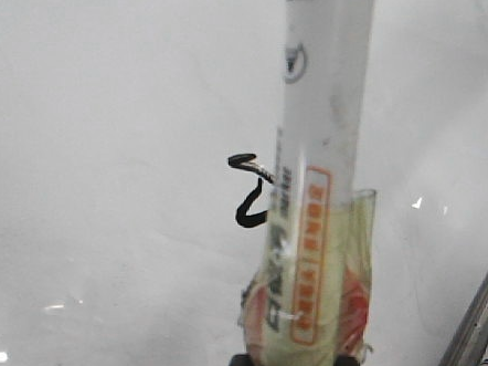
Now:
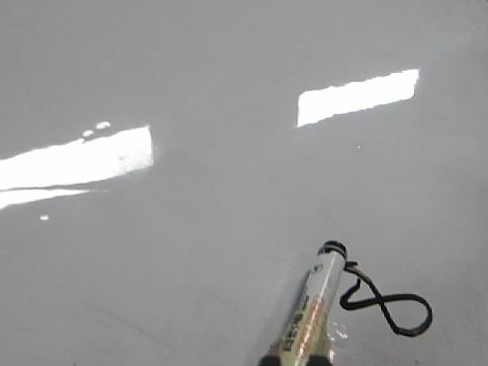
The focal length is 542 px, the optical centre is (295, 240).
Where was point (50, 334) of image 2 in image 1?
out of view
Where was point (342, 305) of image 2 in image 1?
[238, 220]
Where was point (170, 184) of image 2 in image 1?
out of view
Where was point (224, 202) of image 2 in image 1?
[29, 75]
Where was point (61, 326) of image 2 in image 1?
out of view
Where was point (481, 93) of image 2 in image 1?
out of view
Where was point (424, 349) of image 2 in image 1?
hidden
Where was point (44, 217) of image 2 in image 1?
out of view
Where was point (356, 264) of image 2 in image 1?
[256, 161]
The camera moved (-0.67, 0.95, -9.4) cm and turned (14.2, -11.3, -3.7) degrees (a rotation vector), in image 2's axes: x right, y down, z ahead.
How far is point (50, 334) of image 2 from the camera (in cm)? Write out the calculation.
In image 1: out of view, so can't triangulate
Estimated depth ≈ 20.6 cm
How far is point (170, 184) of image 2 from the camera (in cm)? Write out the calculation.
In image 1: out of view, so can't triangulate
Estimated depth ≈ 26.2 cm
